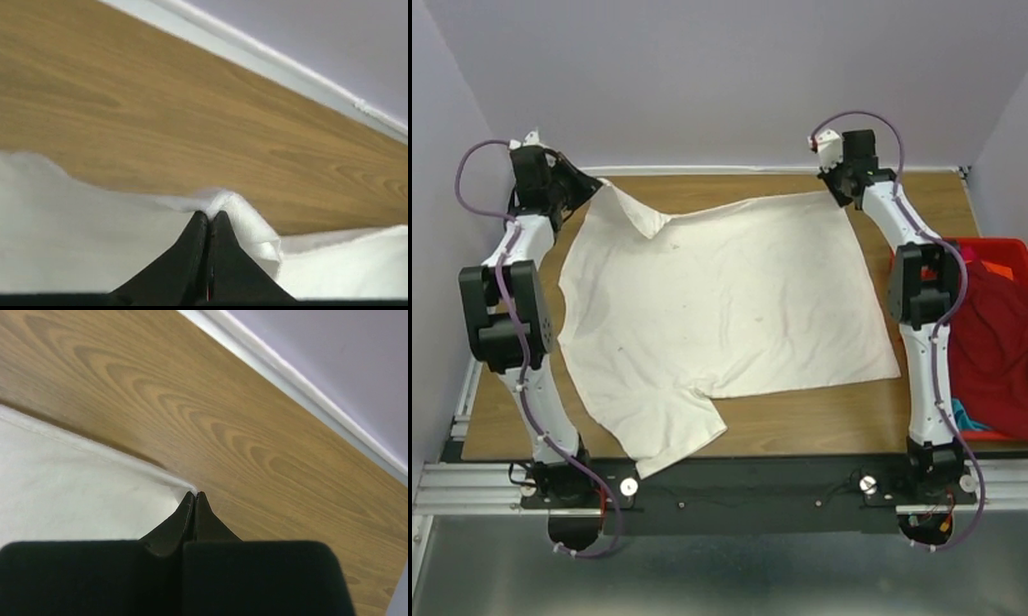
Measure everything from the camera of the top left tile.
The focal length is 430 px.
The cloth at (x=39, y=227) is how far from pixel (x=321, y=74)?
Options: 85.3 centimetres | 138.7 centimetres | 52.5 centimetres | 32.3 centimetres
32.3 centimetres
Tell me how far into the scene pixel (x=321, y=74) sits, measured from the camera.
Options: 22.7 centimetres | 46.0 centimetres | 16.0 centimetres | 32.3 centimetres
46.0 centimetres
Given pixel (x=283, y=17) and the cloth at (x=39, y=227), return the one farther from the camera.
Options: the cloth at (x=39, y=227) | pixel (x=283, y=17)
pixel (x=283, y=17)
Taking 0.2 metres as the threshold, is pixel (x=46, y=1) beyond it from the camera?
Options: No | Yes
Yes
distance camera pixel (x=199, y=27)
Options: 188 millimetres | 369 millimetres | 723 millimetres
369 millimetres
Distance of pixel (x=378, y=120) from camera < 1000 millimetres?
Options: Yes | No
Yes
